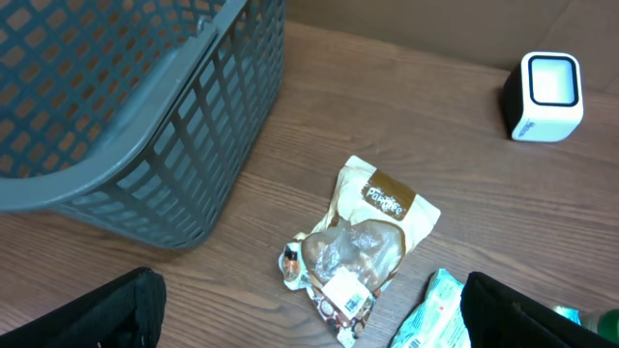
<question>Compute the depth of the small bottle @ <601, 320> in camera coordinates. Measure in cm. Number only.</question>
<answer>32.4</answer>
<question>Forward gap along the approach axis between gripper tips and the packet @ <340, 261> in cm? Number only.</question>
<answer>23.0</answer>
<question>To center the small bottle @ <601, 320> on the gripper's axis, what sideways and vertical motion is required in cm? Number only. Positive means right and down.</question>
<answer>[30.2, 20.6]</answer>
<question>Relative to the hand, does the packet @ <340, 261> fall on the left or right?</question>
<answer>right</answer>
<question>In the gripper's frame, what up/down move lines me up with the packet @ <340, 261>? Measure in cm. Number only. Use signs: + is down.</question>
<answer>19.4</answer>
